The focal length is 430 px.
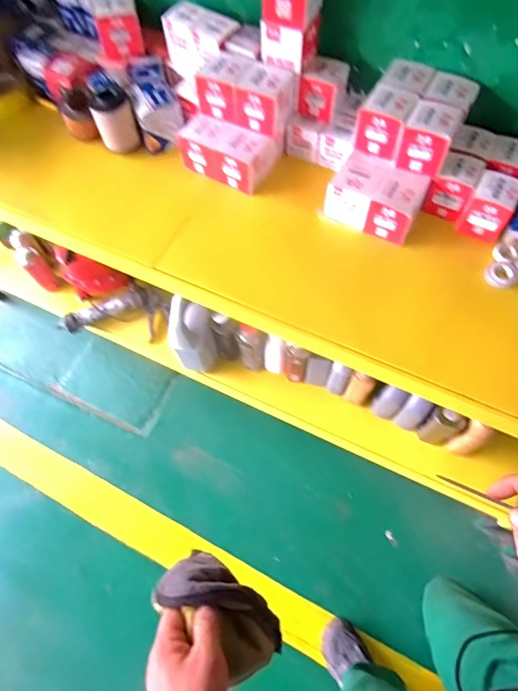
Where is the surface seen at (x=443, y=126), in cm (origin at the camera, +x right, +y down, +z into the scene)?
(30.2, -35.8, 69.9)

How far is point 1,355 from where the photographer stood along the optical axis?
4.956 ft

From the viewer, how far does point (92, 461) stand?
1374mm

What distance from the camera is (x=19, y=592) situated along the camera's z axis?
3.922ft

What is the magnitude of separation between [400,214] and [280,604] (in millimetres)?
1092

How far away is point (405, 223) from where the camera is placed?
0.750 meters

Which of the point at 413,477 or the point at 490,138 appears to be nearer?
the point at 490,138

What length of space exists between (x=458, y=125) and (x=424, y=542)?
109.2cm

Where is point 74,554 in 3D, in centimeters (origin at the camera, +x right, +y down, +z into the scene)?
(-54.0, 60.9, 124.9)

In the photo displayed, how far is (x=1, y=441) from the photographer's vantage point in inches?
54.22

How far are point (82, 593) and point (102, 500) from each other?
0.814 ft

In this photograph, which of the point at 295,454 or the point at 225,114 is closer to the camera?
the point at 225,114

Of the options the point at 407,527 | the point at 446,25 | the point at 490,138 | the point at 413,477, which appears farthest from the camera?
the point at 407,527

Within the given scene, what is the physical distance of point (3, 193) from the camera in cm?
85.5

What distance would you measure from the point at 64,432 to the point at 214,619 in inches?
46.56

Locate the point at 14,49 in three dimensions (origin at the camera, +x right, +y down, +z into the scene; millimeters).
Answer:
(-533, -645, 930)

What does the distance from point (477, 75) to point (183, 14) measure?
0.558m

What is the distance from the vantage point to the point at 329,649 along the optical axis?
112.8 centimetres

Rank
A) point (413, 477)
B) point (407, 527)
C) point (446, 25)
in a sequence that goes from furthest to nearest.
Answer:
1. point (407, 527)
2. point (413, 477)
3. point (446, 25)

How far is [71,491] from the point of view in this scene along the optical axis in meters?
1.311

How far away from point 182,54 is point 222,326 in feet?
1.939

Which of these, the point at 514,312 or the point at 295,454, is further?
the point at 295,454

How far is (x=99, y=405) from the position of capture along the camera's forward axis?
4.784 feet
